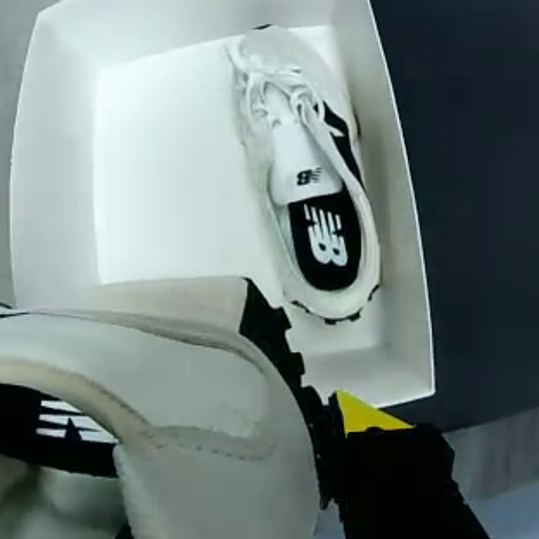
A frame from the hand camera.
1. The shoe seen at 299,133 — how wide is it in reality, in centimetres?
About 8.6 centimetres, judging by the image.
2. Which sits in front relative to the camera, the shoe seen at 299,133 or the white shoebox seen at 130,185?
Looks like the shoe.
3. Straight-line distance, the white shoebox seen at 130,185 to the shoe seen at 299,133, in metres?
About 0.204 metres, straight-line.
